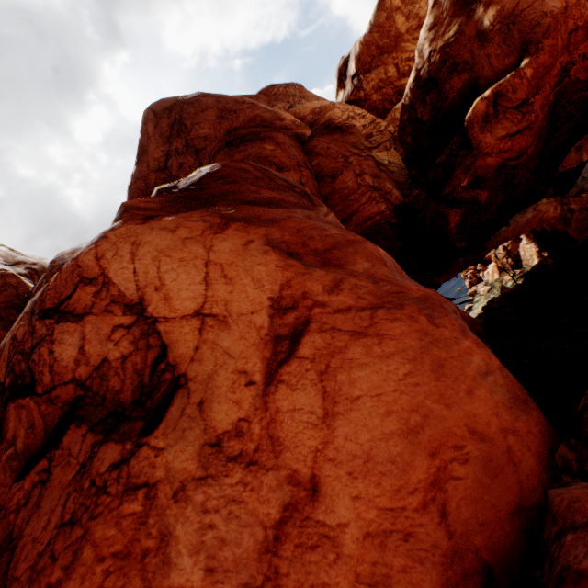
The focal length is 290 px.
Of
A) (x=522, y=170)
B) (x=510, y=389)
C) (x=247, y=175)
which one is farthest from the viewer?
(x=522, y=170)

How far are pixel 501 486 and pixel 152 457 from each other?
7.08 m

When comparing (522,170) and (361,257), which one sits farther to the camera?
(522,170)

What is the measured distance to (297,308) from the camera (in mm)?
7598

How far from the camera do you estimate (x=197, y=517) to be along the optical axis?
5.11 m

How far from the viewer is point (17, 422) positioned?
26.1 feet

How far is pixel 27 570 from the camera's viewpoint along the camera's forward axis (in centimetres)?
539

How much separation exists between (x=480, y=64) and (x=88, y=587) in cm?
2403

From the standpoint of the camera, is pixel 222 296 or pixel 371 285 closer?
pixel 222 296

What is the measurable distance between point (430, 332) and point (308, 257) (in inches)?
155

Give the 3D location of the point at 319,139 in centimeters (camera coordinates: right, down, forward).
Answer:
(198, -1214, 2305)

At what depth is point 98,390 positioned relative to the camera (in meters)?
7.41

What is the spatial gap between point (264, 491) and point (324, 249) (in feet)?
21.3

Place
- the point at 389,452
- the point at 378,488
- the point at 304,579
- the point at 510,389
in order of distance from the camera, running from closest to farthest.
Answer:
the point at 304,579
the point at 378,488
the point at 389,452
the point at 510,389

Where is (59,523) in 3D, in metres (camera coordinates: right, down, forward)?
(-4.60, 4.49, 5.76)

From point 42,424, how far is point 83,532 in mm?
3483

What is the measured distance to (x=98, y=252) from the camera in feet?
28.7

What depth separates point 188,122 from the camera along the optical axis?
24219 mm

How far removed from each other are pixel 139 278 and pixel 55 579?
239 inches

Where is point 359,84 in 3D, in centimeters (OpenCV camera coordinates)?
(716, -2277, 3203)

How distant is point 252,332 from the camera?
24.1 ft

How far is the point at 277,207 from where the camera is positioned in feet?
37.0

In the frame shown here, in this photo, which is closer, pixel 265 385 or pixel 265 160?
pixel 265 385
